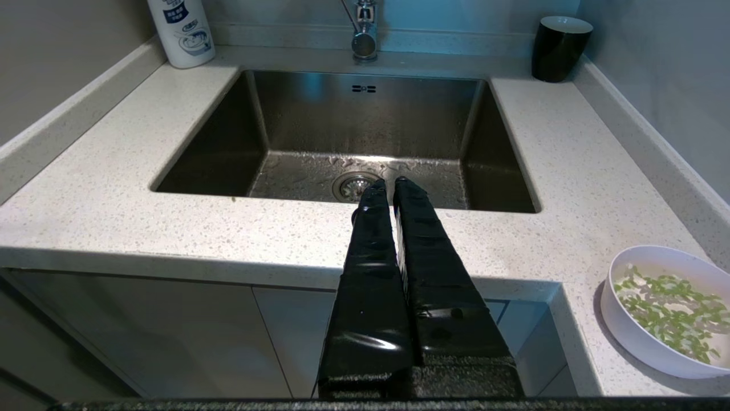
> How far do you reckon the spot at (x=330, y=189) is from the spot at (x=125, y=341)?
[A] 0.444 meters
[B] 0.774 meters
[A]
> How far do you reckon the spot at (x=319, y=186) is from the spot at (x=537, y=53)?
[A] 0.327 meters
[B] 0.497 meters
[B]
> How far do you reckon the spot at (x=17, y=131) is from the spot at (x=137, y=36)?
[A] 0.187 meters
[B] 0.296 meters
[B]
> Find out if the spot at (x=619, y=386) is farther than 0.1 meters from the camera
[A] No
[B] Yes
[B]
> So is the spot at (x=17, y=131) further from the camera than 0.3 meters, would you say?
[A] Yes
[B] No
[A]
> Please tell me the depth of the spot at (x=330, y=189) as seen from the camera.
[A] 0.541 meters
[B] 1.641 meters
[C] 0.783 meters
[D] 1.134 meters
[C]
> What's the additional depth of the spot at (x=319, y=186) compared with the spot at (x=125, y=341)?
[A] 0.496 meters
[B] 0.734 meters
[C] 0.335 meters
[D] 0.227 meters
[D]
